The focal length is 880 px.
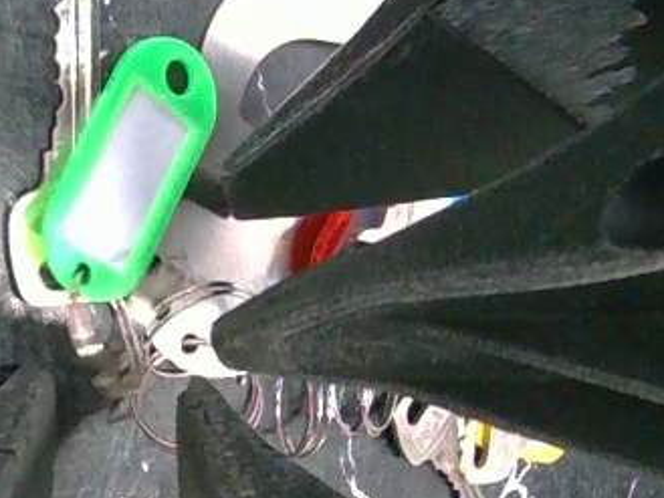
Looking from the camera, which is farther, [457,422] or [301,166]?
[457,422]

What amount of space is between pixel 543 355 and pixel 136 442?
0.078m

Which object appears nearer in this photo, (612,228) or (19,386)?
(612,228)

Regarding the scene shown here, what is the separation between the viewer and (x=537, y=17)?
0.403 ft

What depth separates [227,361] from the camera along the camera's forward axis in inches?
5.52

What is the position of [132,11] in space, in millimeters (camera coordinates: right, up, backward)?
(-34, 41, -148)

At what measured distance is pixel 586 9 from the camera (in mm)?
122

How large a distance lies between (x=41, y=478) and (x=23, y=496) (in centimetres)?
2.4

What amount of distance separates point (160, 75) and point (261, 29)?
2.9cm

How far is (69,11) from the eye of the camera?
13.9cm

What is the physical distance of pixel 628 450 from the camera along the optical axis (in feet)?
0.428

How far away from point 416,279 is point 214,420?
0.032 m

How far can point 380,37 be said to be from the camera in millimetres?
131

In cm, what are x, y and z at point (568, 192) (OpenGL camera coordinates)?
(2.2, 0.5, -9.3)

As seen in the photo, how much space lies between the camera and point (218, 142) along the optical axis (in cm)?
16.4

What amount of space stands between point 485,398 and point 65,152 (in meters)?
0.076

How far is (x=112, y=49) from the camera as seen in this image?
146 mm

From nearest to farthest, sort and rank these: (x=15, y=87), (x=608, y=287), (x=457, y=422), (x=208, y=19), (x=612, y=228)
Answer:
(x=612, y=228) → (x=608, y=287) → (x=15, y=87) → (x=208, y=19) → (x=457, y=422)

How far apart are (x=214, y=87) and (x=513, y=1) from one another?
0.061 meters

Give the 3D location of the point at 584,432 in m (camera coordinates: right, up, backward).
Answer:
(0.034, -0.026, -0.132)

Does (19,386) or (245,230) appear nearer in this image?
(19,386)

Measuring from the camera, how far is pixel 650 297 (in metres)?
0.114

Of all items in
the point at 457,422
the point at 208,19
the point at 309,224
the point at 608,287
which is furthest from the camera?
the point at 457,422
